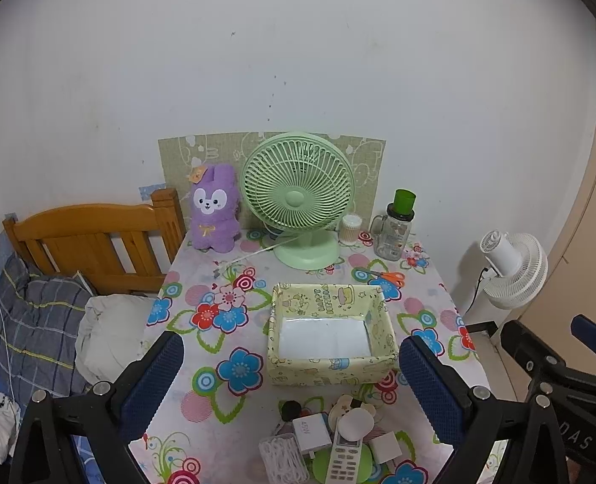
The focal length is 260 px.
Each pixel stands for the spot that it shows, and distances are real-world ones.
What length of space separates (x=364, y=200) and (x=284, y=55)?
454mm

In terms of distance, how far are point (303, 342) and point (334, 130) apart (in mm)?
499

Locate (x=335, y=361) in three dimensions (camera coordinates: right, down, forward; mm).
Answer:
(53, 166, 333)

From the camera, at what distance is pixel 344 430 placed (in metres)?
0.296

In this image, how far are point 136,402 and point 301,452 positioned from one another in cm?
33.9

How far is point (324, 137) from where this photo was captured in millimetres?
619

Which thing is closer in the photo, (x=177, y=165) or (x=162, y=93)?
(x=162, y=93)

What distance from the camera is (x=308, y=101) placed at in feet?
1.841

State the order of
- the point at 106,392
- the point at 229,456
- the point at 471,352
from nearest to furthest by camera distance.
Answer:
the point at 106,392
the point at 229,456
the point at 471,352

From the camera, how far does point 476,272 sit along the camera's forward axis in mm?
941

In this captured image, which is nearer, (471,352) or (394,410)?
(394,410)

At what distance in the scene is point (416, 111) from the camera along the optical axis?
0.572 metres

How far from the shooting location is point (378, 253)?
686 mm

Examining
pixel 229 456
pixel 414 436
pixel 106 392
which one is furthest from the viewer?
pixel 414 436

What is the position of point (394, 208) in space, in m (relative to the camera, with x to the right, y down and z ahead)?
(0.235, -0.083, 0.606)

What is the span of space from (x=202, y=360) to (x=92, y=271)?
73.5cm

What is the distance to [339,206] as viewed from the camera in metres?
0.499

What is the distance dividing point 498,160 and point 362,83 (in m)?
0.523

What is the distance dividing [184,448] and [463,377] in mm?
526

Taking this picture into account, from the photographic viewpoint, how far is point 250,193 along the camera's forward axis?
0.500 m

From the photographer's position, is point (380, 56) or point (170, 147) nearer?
point (380, 56)

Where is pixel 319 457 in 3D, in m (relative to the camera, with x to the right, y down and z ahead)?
(0.035, 0.317, 0.287)

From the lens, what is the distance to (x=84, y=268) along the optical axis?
76.1 centimetres
